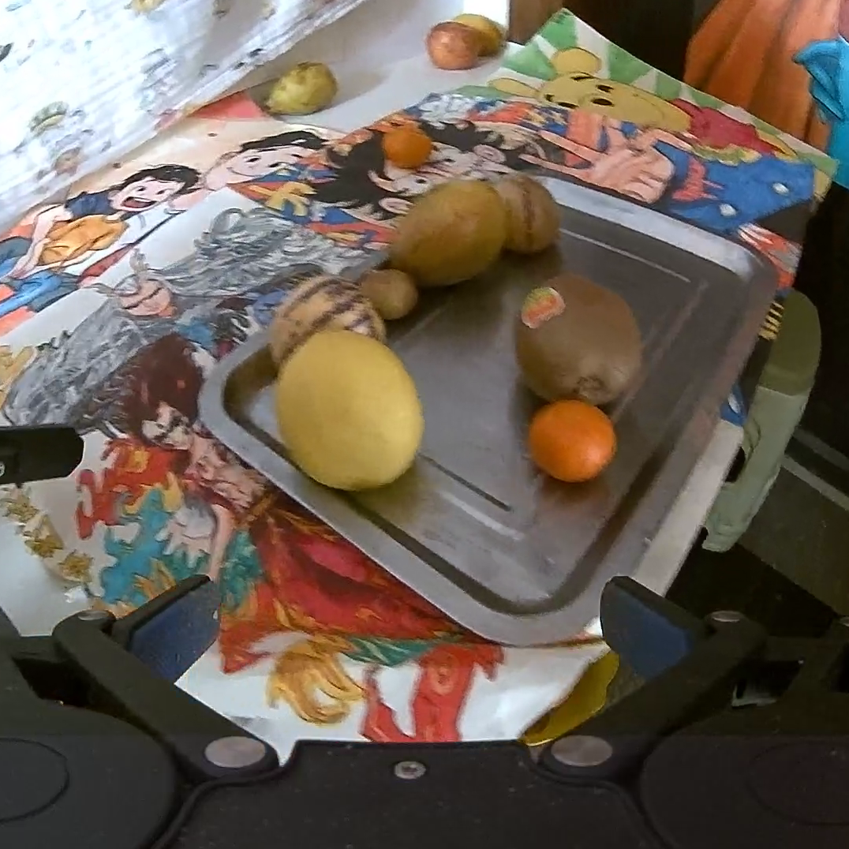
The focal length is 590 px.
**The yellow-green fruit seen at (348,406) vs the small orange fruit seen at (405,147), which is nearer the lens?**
the yellow-green fruit

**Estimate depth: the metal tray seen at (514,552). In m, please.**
0.217 meters

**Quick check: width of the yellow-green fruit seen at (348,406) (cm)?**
5.5 centimeters

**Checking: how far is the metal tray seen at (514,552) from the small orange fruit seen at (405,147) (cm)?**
32.4 centimeters

